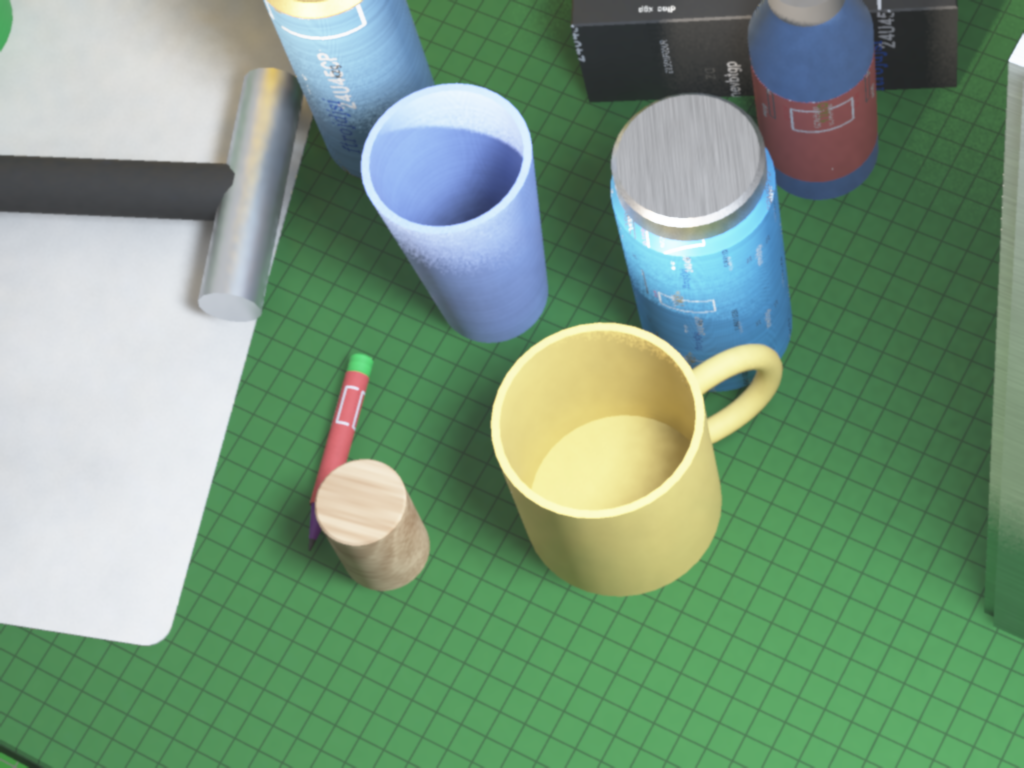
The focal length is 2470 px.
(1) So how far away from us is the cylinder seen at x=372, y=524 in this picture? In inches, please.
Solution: 37.1
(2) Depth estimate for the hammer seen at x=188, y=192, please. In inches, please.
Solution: 41.4
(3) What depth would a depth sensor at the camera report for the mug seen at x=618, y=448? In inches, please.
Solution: 39.0
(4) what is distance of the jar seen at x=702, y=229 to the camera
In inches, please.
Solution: 34.6
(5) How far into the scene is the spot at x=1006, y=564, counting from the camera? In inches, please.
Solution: 34.5
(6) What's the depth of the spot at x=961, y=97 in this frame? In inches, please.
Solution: 41.0
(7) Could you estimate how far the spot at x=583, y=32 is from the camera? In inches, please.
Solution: 40.1
